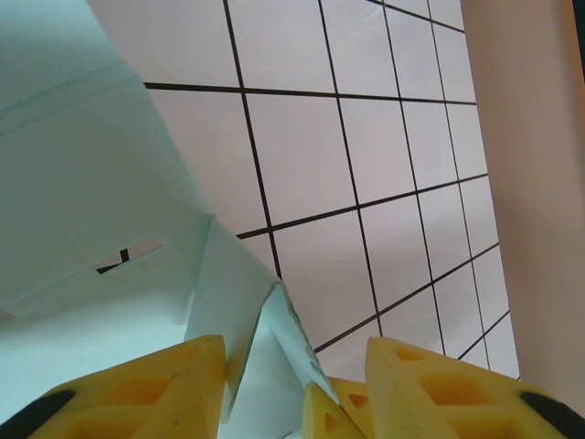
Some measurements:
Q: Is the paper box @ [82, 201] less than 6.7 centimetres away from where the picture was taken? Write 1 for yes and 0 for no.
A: 0
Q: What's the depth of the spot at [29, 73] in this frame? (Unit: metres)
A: approximately 0.164 metres
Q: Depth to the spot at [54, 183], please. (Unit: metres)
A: approximately 0.162 metres
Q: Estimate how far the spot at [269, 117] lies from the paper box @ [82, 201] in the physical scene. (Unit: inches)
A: approximately 5.7 inches
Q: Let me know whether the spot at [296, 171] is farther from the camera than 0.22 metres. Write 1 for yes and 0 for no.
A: 1
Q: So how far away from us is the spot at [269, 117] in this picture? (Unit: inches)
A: approximately 10.5 inches
